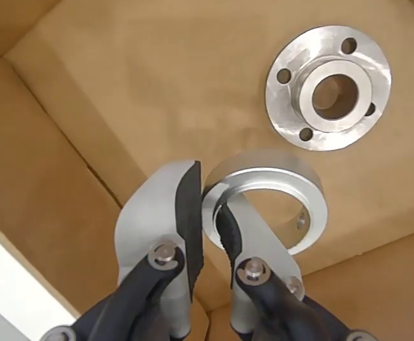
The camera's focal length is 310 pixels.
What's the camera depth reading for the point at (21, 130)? The camera is separated from the point at (21, 130) by 0.152 m.
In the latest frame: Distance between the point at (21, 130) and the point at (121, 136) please Between the point at (21, 130) and the point at (121, 136), the distance is 0.049 m.
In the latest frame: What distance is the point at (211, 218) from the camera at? Relative to the camera, the point at (211, 218) sits at a depth of 0.118 m.
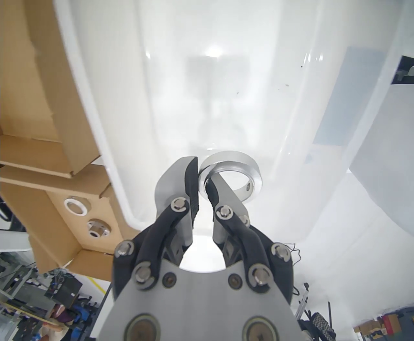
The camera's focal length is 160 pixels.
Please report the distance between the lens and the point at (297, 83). From the viewpoint of this photo, the point at (297, 83) is 0.164 m away.
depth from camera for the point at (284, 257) The point at (284, 257) sits 0.070 m from the camera.
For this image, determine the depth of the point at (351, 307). The point at (351, 307) appears at a camera distance of 2.028 m.
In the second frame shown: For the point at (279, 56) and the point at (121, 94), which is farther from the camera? Of the point at (279, 56) and the point at (121, 94), the one sitting further away is the point at (121, 94).
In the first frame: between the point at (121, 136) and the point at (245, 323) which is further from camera Of the point at (121, 136) and the point at (245, 323), the one sitting further away is the point at (121, 136).
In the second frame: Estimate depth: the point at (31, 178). The distance from the camera to the point at (31, 178) is 0.213 m.
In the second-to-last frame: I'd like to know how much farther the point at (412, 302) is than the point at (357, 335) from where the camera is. The point at (412, 302) sits deeper in the scene than the point at (357, 335), by 0.067 m.
